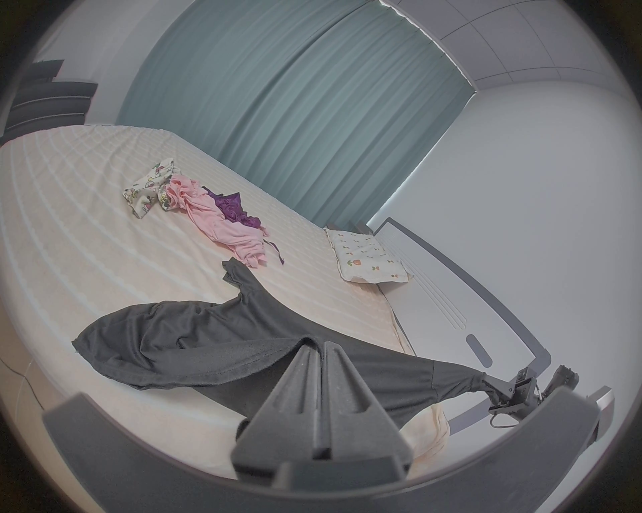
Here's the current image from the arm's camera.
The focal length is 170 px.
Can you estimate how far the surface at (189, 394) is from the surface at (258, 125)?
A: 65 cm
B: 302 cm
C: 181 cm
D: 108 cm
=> C
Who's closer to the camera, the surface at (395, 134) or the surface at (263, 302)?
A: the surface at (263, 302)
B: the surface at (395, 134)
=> A
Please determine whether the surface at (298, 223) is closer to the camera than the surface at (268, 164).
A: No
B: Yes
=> B
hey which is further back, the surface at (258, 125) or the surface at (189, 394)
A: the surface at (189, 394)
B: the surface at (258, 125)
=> B
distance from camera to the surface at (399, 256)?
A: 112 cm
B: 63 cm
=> A
